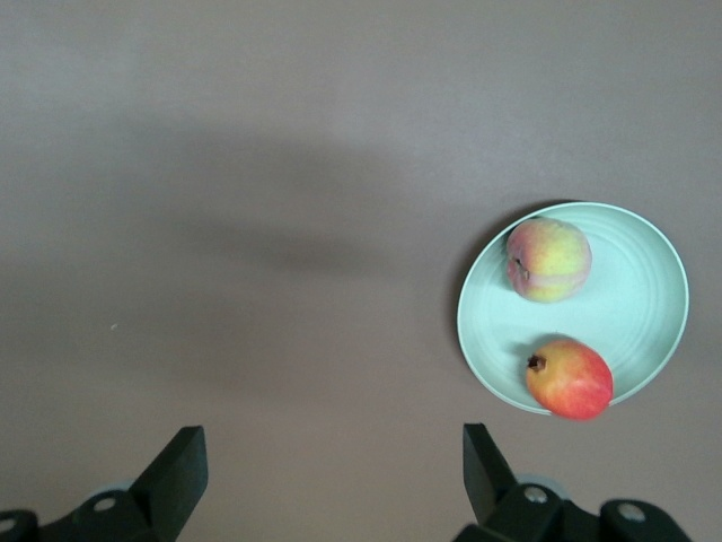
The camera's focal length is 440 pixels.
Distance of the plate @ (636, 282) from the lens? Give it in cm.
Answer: 44.2 cm
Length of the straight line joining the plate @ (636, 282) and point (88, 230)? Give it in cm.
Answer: 58.0 cm
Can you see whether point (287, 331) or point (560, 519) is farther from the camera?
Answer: Point (287, 331)
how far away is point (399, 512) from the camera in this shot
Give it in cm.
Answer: 53.6 cm
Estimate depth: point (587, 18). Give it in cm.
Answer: 38.7 cm
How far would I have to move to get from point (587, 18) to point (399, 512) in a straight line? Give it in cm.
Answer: 56.6 cm
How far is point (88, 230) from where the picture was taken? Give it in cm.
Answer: 46.9 cm
